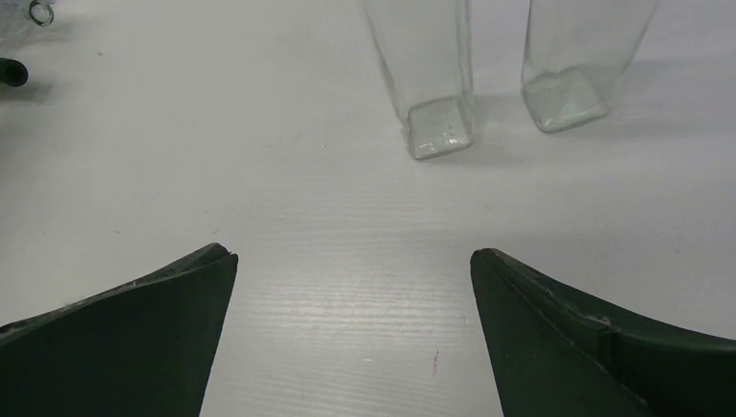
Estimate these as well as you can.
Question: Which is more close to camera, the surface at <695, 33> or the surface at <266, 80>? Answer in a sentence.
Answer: That would be the surface at <695, 33>.

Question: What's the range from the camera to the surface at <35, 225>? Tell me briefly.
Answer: Approximately 41.1 centimeters.

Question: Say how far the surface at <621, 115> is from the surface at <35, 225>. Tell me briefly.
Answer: Just about 54.3 centimeters.

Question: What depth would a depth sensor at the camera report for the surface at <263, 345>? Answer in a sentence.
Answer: It's about 31.0 centimeters away.

